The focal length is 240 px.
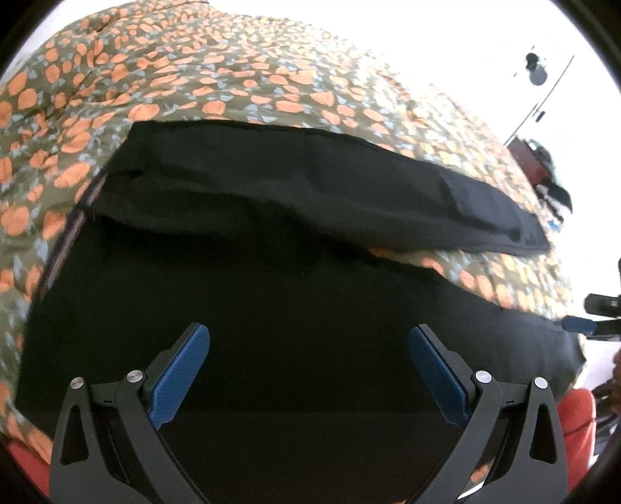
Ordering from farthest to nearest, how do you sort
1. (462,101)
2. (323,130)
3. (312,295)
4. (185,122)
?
(462,101)
(323,130)
(185,122)
(312,295)

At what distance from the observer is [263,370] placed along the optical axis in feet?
0.45

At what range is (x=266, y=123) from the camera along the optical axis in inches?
11.34

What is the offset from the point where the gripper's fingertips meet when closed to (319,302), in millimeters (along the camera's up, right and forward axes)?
(2, 9, 39)

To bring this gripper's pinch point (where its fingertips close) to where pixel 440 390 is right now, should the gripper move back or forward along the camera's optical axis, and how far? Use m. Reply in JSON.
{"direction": "back", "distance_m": 0.060}

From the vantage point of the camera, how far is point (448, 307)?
20.2cm

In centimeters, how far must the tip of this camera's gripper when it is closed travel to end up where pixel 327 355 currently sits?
4.1

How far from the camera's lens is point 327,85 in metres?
0.42

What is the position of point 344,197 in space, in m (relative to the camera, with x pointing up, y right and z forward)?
(0.060, 0.038, 0.237)

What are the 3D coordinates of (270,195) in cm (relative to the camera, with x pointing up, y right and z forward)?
(4.8, -3.0, 18.5)

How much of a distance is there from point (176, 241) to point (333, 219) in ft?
0.41

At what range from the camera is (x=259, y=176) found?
21.7 cm

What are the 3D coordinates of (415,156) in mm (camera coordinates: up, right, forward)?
(172, 186, 358)

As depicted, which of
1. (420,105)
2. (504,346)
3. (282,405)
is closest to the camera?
(282,405)

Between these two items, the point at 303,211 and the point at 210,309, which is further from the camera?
the point at 303,211

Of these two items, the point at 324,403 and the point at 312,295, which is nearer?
the point at 324,403

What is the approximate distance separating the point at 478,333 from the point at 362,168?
236 mm

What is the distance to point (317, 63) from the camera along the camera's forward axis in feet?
1.67

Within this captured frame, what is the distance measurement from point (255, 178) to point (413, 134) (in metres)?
0.36

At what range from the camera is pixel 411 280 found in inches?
8.08

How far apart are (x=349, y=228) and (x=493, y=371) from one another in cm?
22.3

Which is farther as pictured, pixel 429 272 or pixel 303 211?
pixel 429 272

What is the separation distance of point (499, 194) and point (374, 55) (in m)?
0.99

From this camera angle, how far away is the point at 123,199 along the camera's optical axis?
158mm

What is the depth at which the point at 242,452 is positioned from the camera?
0.350 feet

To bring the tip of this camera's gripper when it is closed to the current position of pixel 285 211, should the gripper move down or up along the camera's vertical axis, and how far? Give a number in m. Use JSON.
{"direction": "up", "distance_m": 0.068}

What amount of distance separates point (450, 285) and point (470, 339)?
6.1 centimetres
